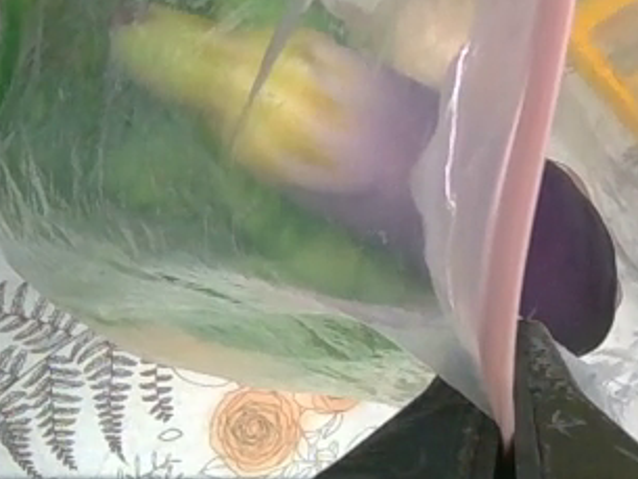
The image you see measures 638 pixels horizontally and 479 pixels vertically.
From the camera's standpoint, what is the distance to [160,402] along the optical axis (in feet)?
1.310

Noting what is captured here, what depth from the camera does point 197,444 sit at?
0.402 m

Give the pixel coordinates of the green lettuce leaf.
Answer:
(101,164)

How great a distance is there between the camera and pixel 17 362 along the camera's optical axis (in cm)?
38.6

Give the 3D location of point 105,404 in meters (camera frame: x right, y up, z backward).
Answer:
(-0.083, -0.067, -0.393)

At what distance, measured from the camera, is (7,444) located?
1.256 ft

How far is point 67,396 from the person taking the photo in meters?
0.390

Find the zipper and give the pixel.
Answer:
(544,28)

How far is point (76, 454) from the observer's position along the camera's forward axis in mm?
389

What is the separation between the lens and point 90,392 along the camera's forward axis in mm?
392

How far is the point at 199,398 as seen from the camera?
1.324 ft
